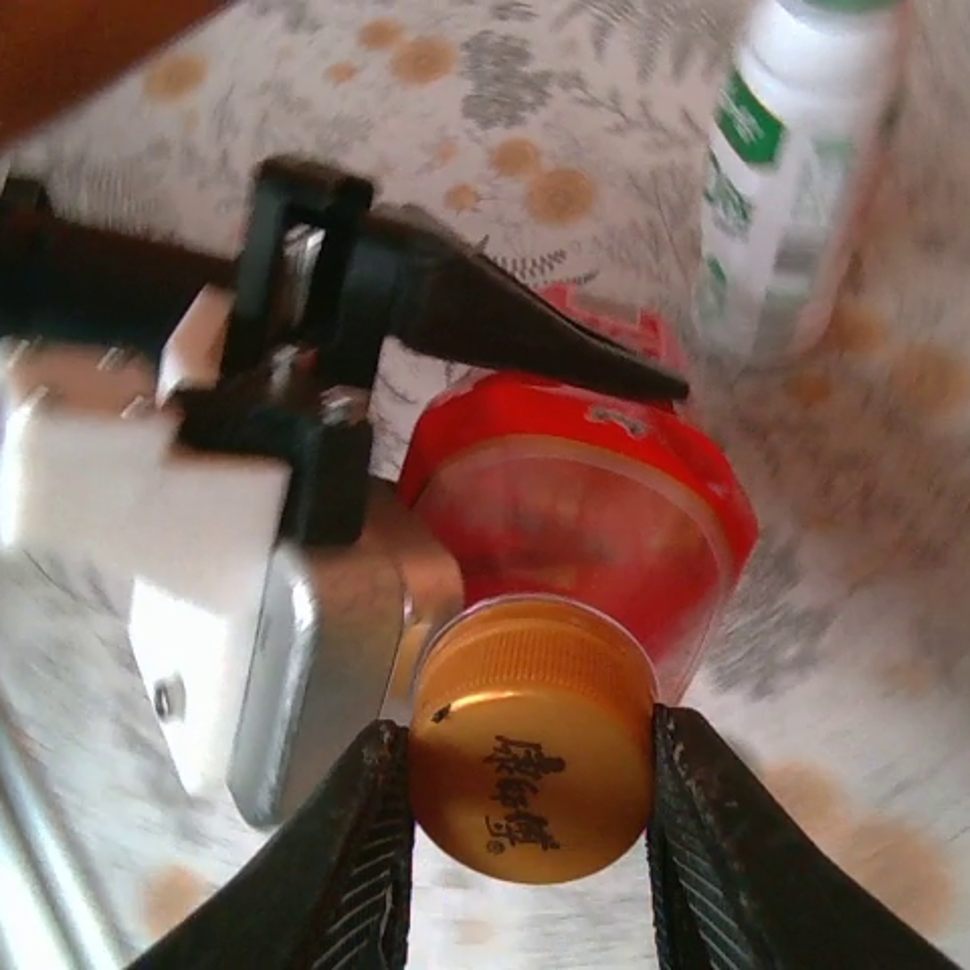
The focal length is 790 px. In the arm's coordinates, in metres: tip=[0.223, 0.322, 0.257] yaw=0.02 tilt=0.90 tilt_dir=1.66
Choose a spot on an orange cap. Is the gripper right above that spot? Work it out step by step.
Orange cap: pixel (532, 742)
Spot straight below the gripper: (582, 817)
Gap right in the image ≈ 0.002 m
Gap up in the image ≈ 0.000 m
Image right, in the arm's axes = (cos(yaw), sin(yaw)) = (cos(0.02), sin(0.02)) = (1.000, 0.020)
Image up, in the arm's axes = (-sin(yaw), cos(yaw)) = (-0.020, 1.000)
Move = gap right · image right + gap up · image up = 0.002 · (1.000, 0.020) + 0.000 · (-0.020, 1.000) = (0.002, 0.000) m
Goal = tip + move = (0.223, 0.322) + (0.002, 0.000) = (0.225, 0.322) m
Distance to move = √(0.002² + 0.000²) = 0.002 m
Lined up (within 0.02 m)? 0.002 < 0.02, so yes
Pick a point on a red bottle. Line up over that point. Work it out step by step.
Red bottle: pixel (578, 506)
Spot straight below the gripper: (582, 817)
Gap right in the image ≈ 0.008 m
Gap up in the image ≈ 0.038 m
Image right, in the arm's axes = (cos(yaw), sin(yaw)) = (cos(0.02), sin(0.02)) = (1.000, 0.020)
Image up, in the arm's axes = (-sin(yaw), cos(yaw)) = (-0.020, 1.000)
Move = gap right · image right + gap up · image up = 0.008 · (1.000, 0.020) + 0.038 · (-0.020, 1.000) = (0.007, 0.038) m
Goal = tip + move = (0.223, 0.322) + (0.007, 0.038) = (0.230, 0.360) m
Distance to move = √(0.007² + 0.038²) = 0.039 m
Lined up to begin with (within 0.02 m)? 0.039 ≥ 0.02, so no
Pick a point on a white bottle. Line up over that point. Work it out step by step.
White bottle: pixel (791, 184)
Spot straight below the gripper: (582, 817)
Gap right in the image ≈ 0.086 m
Gap up in the image ≈ 0.196 m
Image right, in the arm's axes = (cos(yaw), sin(yaw)) = (cos(0.02), sin(0.02)) = (1.000, 0.020)
Image up, in the arm's axes = (-sin(yaw), cos(yaw)) = (-0.020, 1.000)
Move = gap right · image right + gap up · image up = 0.086 · (1.000, 0.020) + 0.196 · (-0.020, 1.000) = (0.082, 0.198) m
Goal = tip + move = (0.223, 0.322) + (0.082, 0.198) = (0.305, 0.520) m
Distance to move = √(0.082² + 0.198²) = 0.214 m
Lined up to begin with (within 0.02 m)? 0.214 ≥ 0.02, so no
